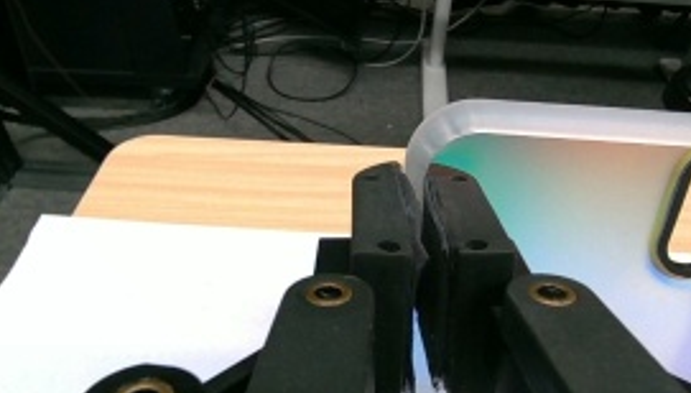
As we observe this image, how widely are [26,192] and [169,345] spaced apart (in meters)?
1.214

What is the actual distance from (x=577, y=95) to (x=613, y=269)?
5.068 feet

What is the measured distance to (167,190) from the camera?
324 mm

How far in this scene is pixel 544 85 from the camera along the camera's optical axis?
5.167ft

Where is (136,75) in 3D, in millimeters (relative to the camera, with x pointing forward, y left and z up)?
(1430, 526, 305)

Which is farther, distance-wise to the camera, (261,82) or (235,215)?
(261,82)

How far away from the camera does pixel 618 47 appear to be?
5.760 ft

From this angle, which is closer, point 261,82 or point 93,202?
point 93,202

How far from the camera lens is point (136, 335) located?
0.751 feet

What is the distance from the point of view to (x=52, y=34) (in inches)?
52.77

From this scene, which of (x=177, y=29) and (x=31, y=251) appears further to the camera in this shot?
(x=177, y=29)

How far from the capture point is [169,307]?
0.239 metres

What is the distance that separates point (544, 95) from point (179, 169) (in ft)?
4.554

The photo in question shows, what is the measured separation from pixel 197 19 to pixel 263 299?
1.490m

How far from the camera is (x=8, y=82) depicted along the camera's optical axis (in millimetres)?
1167

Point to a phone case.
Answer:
(600,223)

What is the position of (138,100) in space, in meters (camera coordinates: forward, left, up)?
(1.487, 0.541, 0.250)

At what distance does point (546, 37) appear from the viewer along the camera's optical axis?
1792mm
